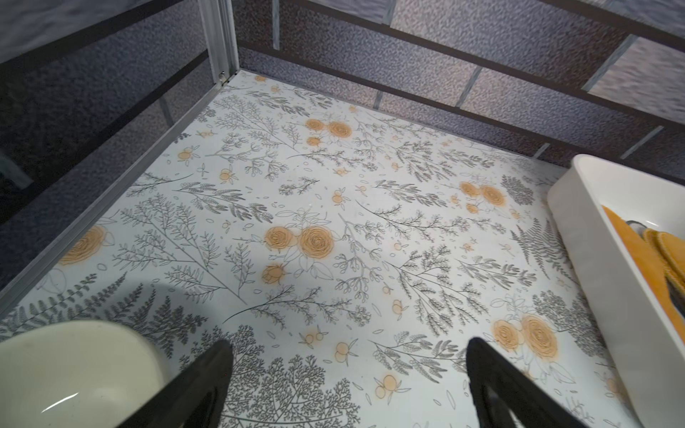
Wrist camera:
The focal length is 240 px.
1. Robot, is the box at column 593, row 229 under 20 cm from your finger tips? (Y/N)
N
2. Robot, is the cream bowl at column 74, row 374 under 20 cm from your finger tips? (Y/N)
Y
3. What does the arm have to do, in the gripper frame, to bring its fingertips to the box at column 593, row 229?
right by 30.4 cm; down by 6.2 cm; forward by 19.1 cm
